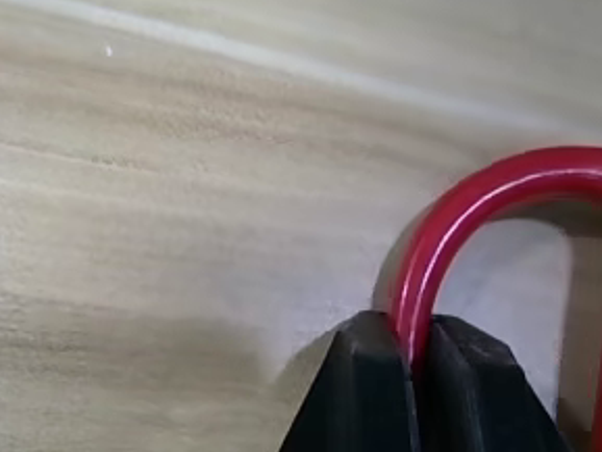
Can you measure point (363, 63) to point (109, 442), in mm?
About 73 mm.
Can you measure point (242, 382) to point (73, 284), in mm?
About 30 mm.
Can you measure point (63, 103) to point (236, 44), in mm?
About 29 mm.
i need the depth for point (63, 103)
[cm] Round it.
About 14 cm.
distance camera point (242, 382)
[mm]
About 123 mm.
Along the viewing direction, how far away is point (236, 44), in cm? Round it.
About 14 cm.
